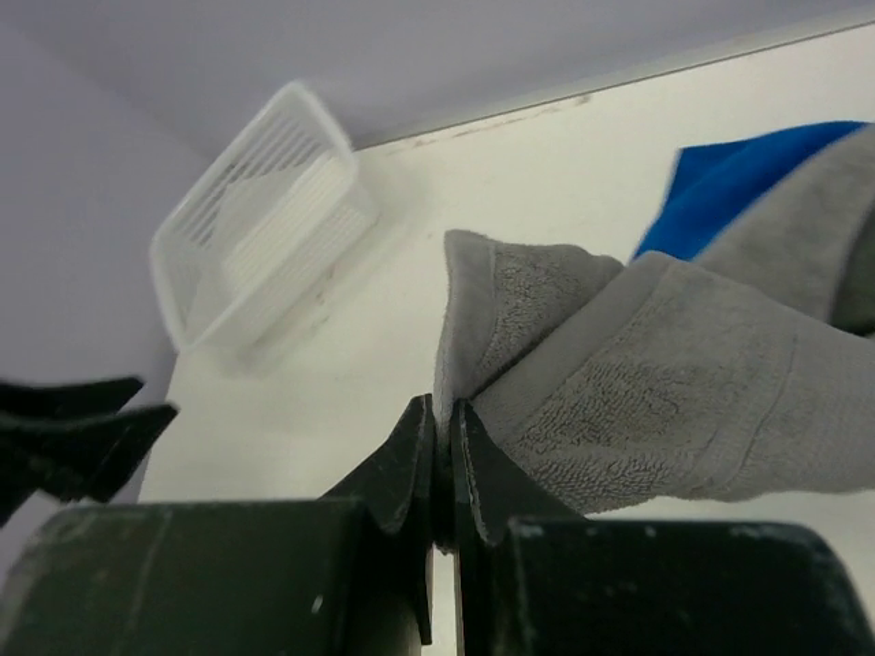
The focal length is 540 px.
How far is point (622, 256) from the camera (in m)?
0.538
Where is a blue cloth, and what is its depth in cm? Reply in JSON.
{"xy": [718, 181], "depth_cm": 49.2}
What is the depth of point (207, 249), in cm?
86.0
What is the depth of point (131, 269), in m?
0.850
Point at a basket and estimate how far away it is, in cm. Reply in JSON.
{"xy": [280, 205], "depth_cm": 84.8}
